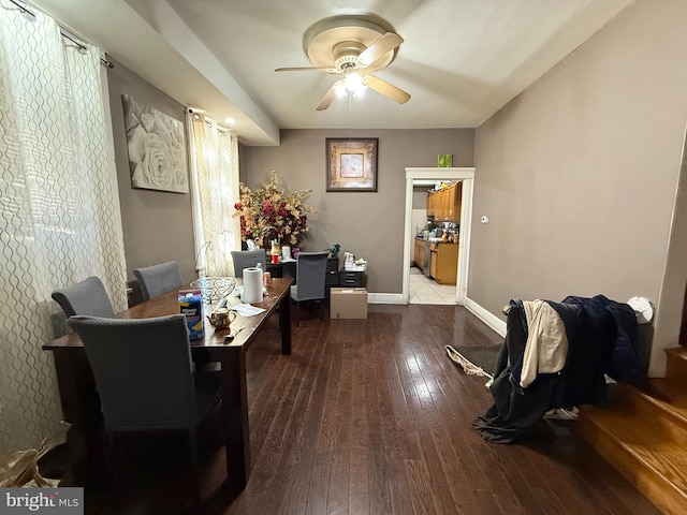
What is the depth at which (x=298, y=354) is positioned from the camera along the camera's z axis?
2789 mm

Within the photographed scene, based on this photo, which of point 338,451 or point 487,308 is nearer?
point 338,451

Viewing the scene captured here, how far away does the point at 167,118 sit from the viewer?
2553 millimetres

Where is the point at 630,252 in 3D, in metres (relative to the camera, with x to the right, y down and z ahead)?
(1.79, -0.03, 1.76)

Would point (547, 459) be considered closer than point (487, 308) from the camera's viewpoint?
Yes

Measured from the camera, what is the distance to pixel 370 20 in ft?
6.13

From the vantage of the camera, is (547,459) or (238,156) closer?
(547,459)

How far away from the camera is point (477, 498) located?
4.46 feet

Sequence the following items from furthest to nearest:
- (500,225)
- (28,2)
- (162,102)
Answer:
(500,225), (162,102), (28,2)

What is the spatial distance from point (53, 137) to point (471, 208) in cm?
435

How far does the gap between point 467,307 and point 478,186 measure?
179cm

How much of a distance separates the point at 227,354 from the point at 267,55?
7.55 ft

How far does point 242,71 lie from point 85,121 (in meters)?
1.32

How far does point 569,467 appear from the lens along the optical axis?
1.53m

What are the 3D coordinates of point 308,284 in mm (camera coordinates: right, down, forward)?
(-428, 336, 3479)

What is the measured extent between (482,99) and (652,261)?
90.5 inches

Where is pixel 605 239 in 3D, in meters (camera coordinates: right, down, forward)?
(1.80, -0.12, 1.94)

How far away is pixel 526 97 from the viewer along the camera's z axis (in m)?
2.84

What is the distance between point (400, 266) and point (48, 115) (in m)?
3.96

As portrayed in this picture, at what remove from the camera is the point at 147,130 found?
91.1 inches

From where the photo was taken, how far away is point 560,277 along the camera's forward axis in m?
2.37

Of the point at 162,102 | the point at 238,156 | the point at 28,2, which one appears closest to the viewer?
the point at 28,2

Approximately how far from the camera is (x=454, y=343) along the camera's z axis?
306cm
